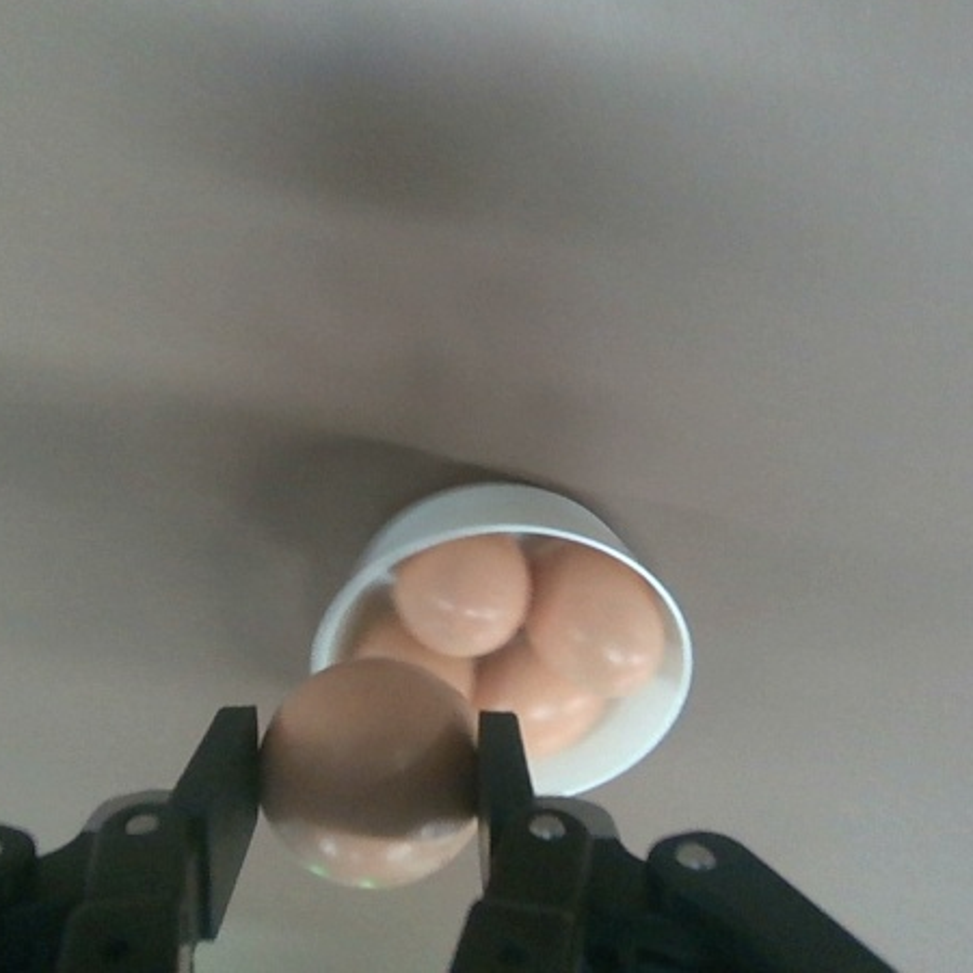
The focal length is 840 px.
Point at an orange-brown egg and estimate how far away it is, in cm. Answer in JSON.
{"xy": [597, 628], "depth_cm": 25.2}
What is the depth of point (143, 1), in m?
0.216
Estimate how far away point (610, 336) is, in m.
0.259
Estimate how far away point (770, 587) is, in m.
0.306
